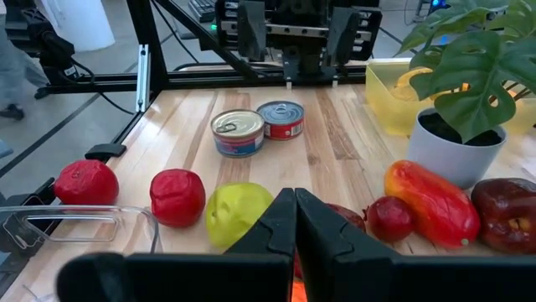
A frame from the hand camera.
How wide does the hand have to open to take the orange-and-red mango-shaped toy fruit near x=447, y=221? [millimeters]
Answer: 61
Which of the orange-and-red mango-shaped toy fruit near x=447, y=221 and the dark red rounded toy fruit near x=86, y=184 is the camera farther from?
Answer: dark red rounded toy fruit
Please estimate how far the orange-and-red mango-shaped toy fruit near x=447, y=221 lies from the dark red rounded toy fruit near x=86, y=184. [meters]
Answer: 0.397
